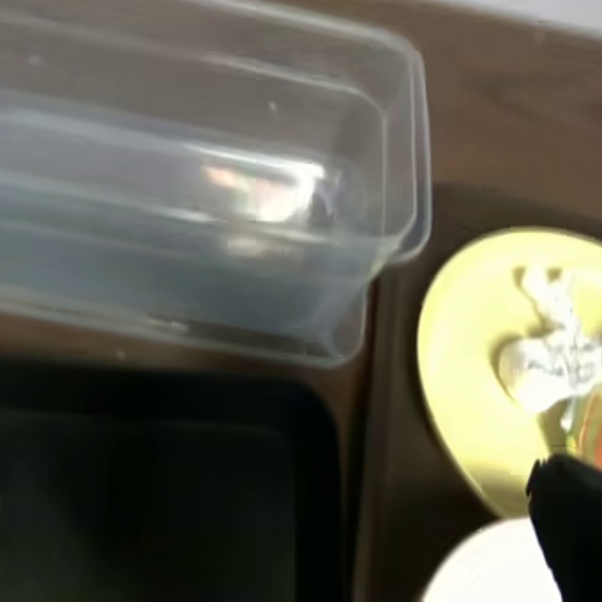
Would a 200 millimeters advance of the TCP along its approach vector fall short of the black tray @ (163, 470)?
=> Nope.
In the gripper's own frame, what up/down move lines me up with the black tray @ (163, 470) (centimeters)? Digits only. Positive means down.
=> 11.5
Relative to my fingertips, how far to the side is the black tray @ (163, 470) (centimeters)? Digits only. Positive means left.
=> 4.3
